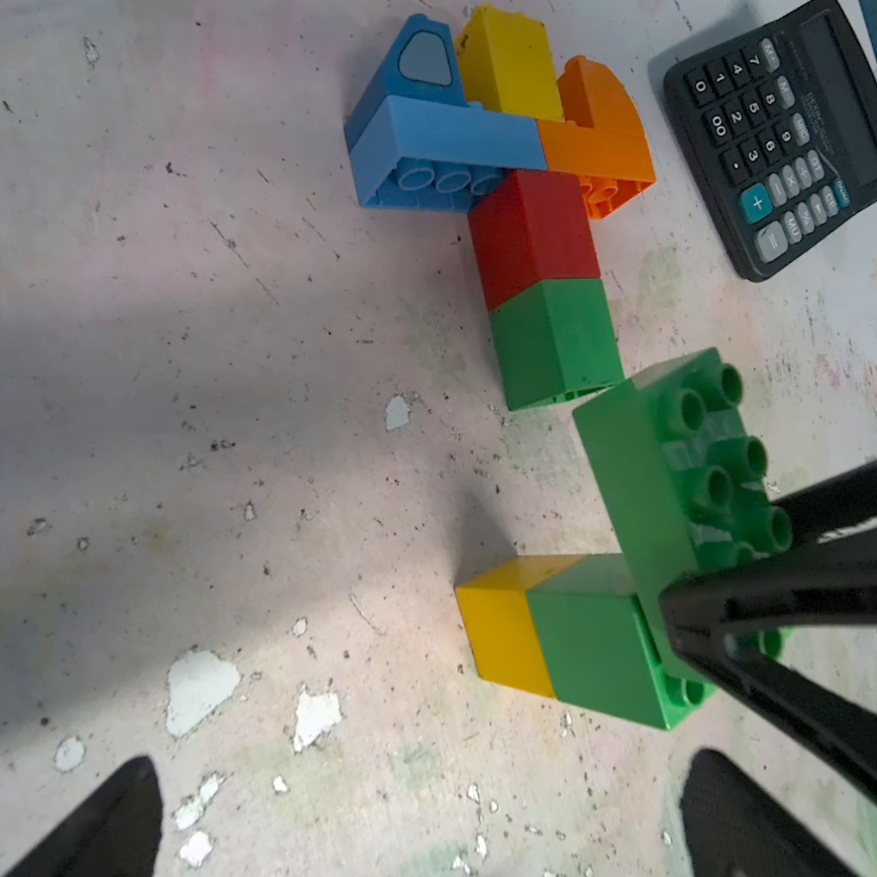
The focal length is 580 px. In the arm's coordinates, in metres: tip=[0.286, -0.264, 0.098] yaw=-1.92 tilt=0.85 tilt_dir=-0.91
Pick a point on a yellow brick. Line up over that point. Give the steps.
Yellow brick: at (507, 70)
Spot straight below the gripper: (268, 680)
Error right in the image ≈ 0.066 m
Error up in the image ≈ 0.194 m
Image right, in the arm's axes = (cos(yaw), sin(yaw)) = (cos(-1.92), sin(-1.92)) = (-0.342, -0.940)
Image up, in the arm's axes = (-sin(yaw), cos(yaw)) = (0.940, -0.342)
Move = error right × image right + error up × image up = 0.066 × (-0.342, -0.940) + 0.194 × (0.940, -0.342) = (0.160, -0.128) m
New position = tip + move = (0.286, -0.264) + (0.160, -0.128) = (0.446, -0.392) m
Length of the move = √(0.160² + (-0.128)²) = 0.205 m
Lined up before moving (within 0.02 m)? 0.205 ≥ 0.02, so no
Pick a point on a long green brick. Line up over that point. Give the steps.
Long green brick: at (554, 328)
Spot straight below the gripper: (268, 680)
Error right in the image ≈ 0.084 m
Error up in the image ≈ 0.105 m
Image right, in the arm's axes = (cos(yaw), sin(yaw)) = (cos(-1.92), sin(-1.92)) = (-0.342, -0.940)
Image up, in the arm's axes = (-sin(yaw), cos(yaw)) = (0.940, -0.342)
Move = error right × image right + error up × image up = 0.084 × (-0.342, -0.940) + 0.105 × (0.940, -0.342) = (0.070, -0.115) m
New position = tip + move = (0.286, -0.264) + (0.070, -0.115) = (0.356, -0.379) m
Length of the move = √(0.070² + (-0.115)²) = 0.135 m
Lined up before moving (within 0.02 m)? 0.135 ≥ 0.02, so no
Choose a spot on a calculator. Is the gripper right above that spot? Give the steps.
Calculator: at (778, 113)
Spot straight below the gripper: (268, 680)
Error right in the image ≈ 0.267 m
Error up in the image ≈ 0.264 m
Image right, in the arm's axes = (cos(yaw), sin(yaw)) = (cos(-1.92), sin(-1.92)) = (-0.342, -0.940)
Image up, in the arm's axes = (-sin(yaw), cos(yaw)) = (0.940, -0.342)
Move = error right × image right + error up × image up = 0.267 × (-0.342, -0.940) + 0.264 × (0.940, -0.342) = (0.157, -0.341) m
New position = tip + move = (0.286, -0.264) + (0.157, -0.341) = (0.443, -0.605) m
Length of the move = √(0.157² + (-0.341)²) = 0.375 m
Lined up (within 0.02 m)? 0.375 ≥ 0.02, so no
